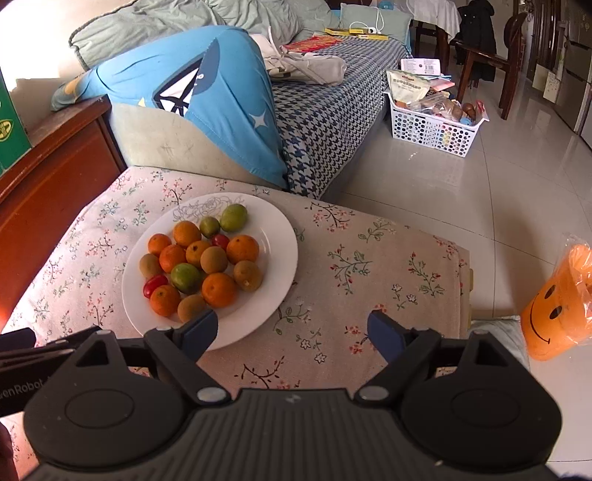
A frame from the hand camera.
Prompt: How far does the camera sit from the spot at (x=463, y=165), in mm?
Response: Approximately 930 mm

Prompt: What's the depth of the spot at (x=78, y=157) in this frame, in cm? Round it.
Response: Approximately 35 cm

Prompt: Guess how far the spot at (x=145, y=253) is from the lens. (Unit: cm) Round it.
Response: Approximately 30 cm

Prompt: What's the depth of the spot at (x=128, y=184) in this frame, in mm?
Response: Approximately 412 mm

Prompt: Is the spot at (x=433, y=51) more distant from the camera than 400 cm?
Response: No

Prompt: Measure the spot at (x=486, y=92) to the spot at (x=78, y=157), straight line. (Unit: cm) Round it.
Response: Approximately 263 cm

